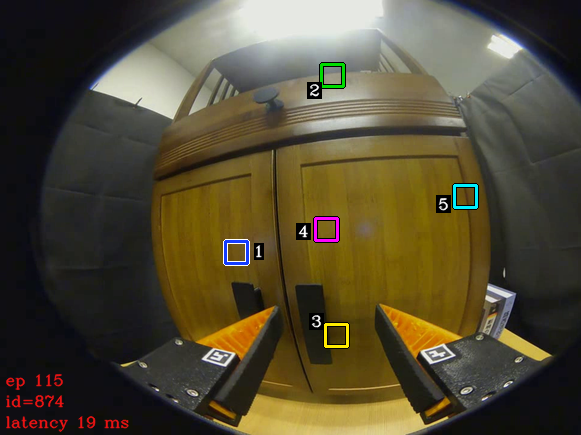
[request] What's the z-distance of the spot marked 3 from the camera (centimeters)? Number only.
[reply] 21.0
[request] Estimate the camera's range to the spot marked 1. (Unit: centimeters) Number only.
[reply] 26.2
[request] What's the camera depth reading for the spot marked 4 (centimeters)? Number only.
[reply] 22.4
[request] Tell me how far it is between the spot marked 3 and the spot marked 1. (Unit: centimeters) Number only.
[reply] 18.8
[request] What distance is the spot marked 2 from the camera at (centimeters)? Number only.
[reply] 23.8
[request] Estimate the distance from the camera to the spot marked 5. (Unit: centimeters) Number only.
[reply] 16.8
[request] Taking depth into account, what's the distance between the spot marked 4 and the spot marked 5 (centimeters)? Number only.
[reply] 18.9
